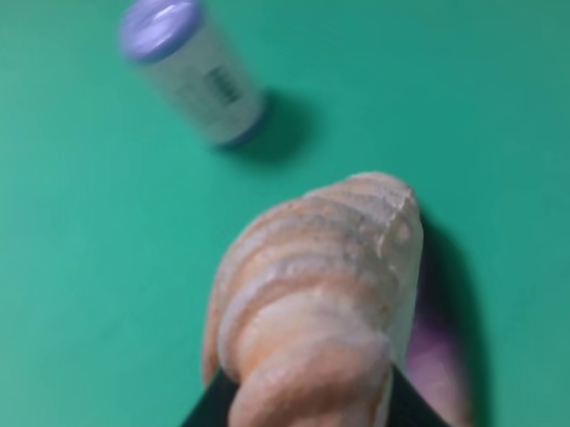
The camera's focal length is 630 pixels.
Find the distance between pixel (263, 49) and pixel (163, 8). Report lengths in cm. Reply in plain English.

Around 14.5 cm, point to point.

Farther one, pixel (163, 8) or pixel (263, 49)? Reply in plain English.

Farther: pixel (263, 49)

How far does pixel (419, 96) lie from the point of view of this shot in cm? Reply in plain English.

Approximately 47.7 cm.

